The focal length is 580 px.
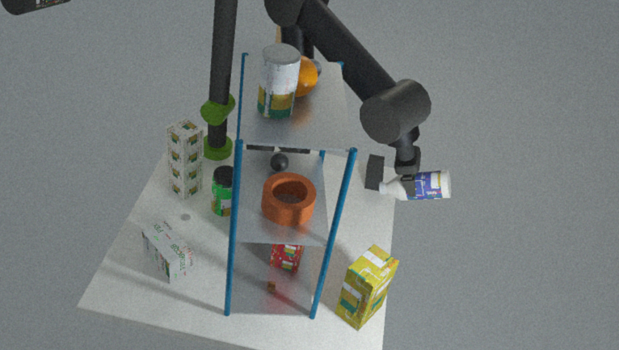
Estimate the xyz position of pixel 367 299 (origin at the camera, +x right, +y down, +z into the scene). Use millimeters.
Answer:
(125, 270, 1252)

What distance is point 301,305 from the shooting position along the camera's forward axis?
4.454 feet

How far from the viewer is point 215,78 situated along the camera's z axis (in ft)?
4.98

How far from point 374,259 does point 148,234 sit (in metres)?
0.53

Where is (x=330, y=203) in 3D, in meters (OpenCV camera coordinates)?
(0.058, 0.080, 1.627)

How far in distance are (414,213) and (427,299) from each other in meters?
0.48

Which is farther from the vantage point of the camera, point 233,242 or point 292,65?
point 233,242

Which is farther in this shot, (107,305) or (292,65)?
(107,305)

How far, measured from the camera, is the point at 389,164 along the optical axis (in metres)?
2.96

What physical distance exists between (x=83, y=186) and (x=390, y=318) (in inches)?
57.08

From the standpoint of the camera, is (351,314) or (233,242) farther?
(351,314)

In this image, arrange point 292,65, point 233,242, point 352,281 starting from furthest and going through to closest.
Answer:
point 352,281 > point 233,242 > point 292,65

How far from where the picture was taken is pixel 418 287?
2402 millimetres

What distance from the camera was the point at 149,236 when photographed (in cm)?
135.4

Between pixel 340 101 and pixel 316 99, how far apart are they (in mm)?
47

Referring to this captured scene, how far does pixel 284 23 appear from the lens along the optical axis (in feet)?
4.46

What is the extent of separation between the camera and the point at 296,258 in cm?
138.8

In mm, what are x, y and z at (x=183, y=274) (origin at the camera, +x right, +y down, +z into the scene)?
(-299, 237, 1372)

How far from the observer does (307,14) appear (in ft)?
4.32

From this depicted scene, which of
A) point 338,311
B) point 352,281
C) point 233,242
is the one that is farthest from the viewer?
point 338,311

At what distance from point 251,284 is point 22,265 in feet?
4.20

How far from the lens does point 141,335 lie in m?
2.07

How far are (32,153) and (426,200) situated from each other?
1.87 m
